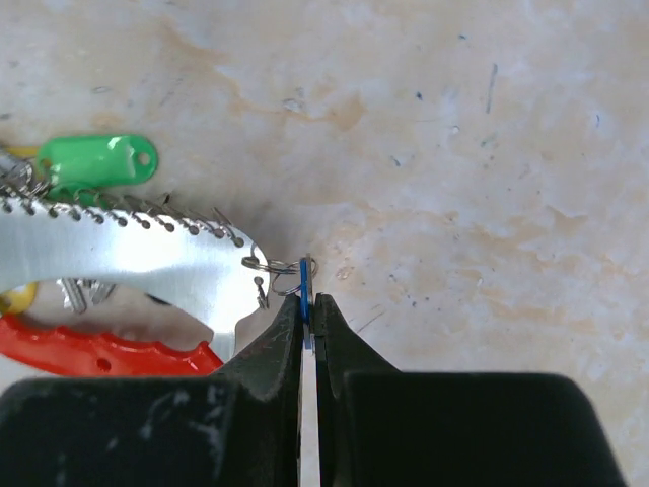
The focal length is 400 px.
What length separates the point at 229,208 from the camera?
195 millimetres

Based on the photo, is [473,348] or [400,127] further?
[473,348]

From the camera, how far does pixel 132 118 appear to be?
0.590 feet

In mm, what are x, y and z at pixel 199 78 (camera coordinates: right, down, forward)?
(-57, -77, 181)

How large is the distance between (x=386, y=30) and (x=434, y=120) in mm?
49

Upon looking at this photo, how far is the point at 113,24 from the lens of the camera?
0.563 ft

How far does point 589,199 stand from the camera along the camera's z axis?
224 mm

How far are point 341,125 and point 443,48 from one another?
6.4 cm

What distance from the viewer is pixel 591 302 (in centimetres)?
23.8

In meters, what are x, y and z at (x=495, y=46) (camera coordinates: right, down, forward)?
(0.086, -0.101, 0.199)

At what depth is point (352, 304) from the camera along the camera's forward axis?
0.214 meters

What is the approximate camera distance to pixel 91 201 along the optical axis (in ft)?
0.569

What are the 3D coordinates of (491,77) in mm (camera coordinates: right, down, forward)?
(85, -87, 202)

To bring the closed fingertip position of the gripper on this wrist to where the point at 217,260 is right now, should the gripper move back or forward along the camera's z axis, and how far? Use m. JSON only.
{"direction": "forward", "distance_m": 0.021}

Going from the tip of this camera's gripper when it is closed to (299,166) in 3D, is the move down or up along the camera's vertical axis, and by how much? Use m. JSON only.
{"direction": "up", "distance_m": 0.059}

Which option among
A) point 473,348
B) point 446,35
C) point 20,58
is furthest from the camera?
point 473,348

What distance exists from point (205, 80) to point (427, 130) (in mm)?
110

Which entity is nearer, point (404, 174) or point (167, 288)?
point (167, 288)

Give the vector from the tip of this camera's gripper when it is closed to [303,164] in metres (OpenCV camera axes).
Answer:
(-0.006, -0.060, 0.047)

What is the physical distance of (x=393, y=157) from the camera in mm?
202

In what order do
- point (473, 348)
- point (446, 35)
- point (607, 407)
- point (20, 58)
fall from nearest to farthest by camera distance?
point (20, 58), point (446, 35), point (473, 348), point (607, 407)

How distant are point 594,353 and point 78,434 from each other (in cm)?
29.1

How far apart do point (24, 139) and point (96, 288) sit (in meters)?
0.074

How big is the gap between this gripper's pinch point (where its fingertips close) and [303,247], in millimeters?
59

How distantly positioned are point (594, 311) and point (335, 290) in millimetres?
162

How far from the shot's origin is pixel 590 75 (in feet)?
0.688

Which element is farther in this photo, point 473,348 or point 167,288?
point 473,348
